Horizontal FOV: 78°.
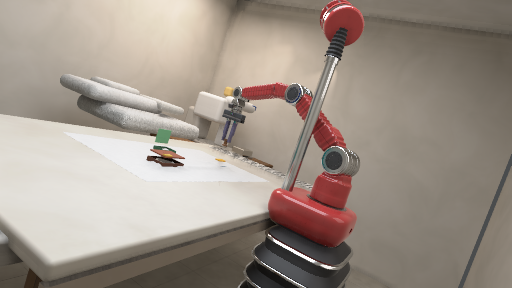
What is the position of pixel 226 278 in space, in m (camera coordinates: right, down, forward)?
(-0.199, 0.908, 2.121)

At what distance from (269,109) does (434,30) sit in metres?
1.799

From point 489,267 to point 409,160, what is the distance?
1.049 meters

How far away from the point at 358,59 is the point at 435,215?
5.451 ft

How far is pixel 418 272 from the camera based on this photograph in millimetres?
2826

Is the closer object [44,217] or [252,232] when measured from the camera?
[44,217]

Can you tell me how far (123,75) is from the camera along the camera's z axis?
9.772 ft

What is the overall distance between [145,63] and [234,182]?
2098mm

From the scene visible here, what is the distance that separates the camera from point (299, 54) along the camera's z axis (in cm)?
354.3

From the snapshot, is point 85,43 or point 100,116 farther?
point 85,43

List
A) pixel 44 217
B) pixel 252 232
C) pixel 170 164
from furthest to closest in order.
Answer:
pixel 170 164 > pixel 252 232 > pixel 44 217

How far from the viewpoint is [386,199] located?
2.999 meters

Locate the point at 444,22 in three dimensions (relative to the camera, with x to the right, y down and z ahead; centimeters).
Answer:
(170.2, -109.7, 283.7)

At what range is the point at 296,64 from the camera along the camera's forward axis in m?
3.549

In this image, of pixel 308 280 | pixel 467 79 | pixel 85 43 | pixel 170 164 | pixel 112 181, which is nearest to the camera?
pixel 112 181

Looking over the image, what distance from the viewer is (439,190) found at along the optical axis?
280.7 centimetres

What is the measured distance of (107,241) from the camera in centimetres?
64.5

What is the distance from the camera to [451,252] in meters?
2.726

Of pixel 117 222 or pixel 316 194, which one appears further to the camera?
pixel 316 194

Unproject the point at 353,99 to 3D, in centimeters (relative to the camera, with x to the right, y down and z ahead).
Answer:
(100.0, -45.7, 322.4)

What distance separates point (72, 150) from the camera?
3.934 feet

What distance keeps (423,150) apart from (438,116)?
334 mm

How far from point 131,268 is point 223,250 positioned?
1.939 meters
